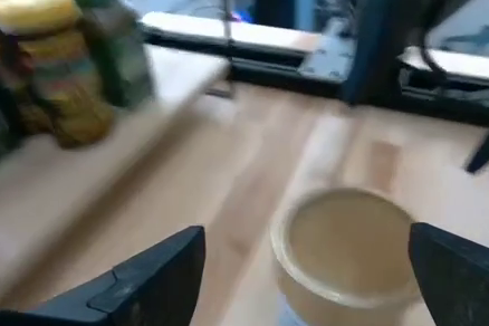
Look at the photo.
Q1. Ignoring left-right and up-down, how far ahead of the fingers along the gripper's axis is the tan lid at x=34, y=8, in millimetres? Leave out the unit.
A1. 148

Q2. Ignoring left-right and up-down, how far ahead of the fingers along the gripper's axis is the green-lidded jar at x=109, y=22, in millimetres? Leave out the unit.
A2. 200

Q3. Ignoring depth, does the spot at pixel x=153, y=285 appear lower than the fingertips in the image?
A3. yes

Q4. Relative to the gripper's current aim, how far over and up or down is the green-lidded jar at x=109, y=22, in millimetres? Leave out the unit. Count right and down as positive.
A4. -133, -73

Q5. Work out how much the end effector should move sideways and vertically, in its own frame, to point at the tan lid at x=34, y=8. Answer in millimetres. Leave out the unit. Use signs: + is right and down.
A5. -158, -78

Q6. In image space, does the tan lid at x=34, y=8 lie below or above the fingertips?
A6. above

